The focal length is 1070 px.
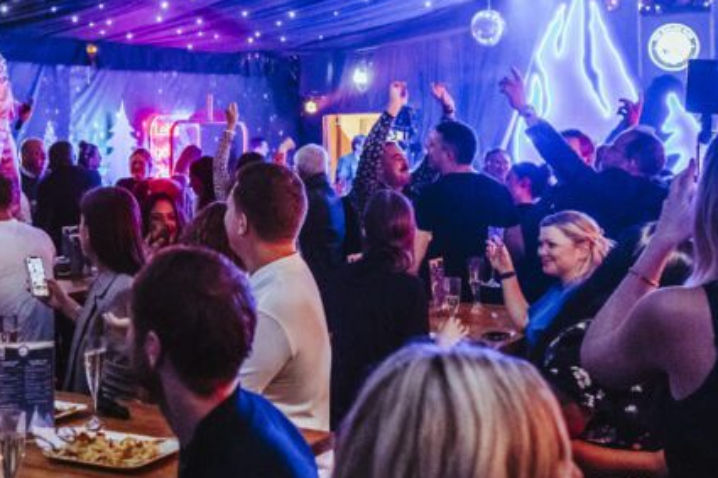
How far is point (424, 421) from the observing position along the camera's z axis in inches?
47.4

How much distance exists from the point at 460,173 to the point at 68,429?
300 centimetres

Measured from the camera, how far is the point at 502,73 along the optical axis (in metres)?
13.6

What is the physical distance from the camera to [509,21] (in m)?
13.5

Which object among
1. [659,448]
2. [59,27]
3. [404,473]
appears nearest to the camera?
[404,473]

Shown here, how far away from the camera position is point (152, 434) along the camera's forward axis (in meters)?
2.88

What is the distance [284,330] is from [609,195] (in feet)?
9.65

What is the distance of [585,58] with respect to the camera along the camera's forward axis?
43.1 feet

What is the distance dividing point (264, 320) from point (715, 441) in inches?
45.8

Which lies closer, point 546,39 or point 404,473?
point 404,473

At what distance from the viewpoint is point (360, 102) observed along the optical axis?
573 inches

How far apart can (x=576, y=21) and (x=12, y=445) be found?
1195cm

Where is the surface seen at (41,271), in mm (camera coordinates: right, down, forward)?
(-1162, 125, 3841)

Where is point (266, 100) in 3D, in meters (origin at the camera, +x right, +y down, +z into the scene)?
(-1.27, -1.89, 14.54)

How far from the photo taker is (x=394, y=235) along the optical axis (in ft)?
12.4

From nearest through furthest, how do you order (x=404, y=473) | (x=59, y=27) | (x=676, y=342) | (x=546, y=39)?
(x=404, y=473), (x=676, y=342), (x=59, y=27), (x=546, y=39)

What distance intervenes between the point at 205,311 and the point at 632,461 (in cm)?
102

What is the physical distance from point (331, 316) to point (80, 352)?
2.95ft

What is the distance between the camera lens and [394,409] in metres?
1.23

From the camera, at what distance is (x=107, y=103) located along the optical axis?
11694mm

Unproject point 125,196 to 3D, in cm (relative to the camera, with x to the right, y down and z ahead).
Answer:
(-82, -14, 371)

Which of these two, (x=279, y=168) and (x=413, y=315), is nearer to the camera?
(x=279, y=168)

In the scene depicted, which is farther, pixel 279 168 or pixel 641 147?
pixel 641 147
